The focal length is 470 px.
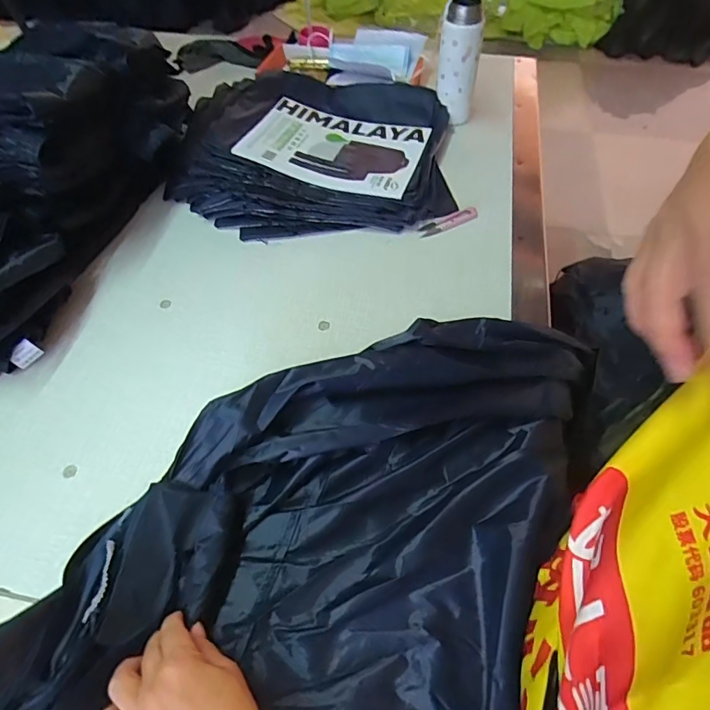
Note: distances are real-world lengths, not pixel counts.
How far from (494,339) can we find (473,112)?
56.6 cm

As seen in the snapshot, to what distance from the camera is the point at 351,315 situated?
24.18 inches

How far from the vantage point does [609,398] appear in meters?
1.012

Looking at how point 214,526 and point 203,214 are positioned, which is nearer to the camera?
point 214,526

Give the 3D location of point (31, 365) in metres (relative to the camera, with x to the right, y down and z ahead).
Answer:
(-0.394, 0.014, 0.575)

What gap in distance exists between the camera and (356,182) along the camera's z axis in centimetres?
74.3

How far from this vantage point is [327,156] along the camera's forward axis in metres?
0.793

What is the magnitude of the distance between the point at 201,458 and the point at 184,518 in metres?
0.058

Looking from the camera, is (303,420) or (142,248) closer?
(303,420)

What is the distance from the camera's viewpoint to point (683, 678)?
167mm

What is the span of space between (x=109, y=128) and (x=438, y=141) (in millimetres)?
499

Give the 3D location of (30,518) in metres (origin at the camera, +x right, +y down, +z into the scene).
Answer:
(-0.325, 0.164, 0.471)

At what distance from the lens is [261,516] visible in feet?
1.481

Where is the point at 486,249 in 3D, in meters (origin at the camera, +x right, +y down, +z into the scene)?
(0.200, -0.160, 0.711)

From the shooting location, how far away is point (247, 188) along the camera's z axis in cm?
72.6

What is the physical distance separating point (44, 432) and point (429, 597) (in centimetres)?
44.5

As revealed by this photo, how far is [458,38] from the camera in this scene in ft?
2.510

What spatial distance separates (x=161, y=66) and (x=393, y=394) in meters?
0.638

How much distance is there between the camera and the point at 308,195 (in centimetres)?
73.5

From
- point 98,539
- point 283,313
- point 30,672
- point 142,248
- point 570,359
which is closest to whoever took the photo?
point 30,672

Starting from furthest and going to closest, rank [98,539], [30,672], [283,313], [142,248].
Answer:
[142,248] > [283,313] > [98,539] > [30,672]

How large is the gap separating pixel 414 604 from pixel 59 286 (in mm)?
564

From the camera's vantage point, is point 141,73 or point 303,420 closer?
point 303,420
